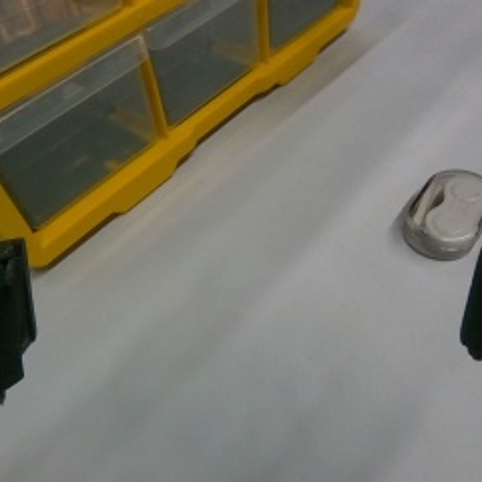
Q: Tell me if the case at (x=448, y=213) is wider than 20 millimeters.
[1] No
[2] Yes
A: [2]
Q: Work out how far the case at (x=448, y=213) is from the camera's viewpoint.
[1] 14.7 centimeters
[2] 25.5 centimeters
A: [2]
